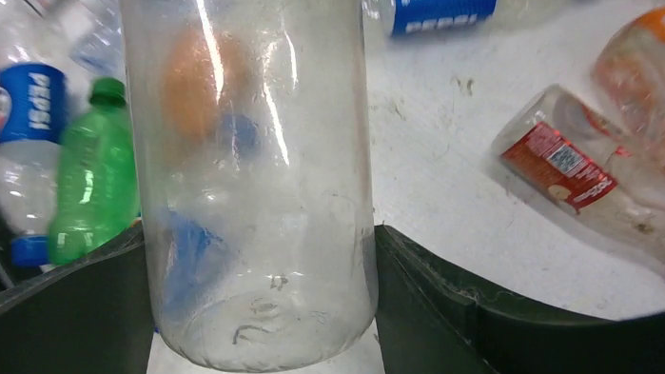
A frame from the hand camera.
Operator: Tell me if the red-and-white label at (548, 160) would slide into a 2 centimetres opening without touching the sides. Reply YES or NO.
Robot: NO
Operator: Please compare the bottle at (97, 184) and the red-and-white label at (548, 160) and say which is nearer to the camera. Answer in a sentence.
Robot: Between the bottle at (97, 184) and the red-and-white label at (548, 160), the one that comes first in depth is the red-and-white label.
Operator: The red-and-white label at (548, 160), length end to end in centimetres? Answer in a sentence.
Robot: From one end to the other, the red-and-white label at (548, 160) is roughly 5.4 centimetres.
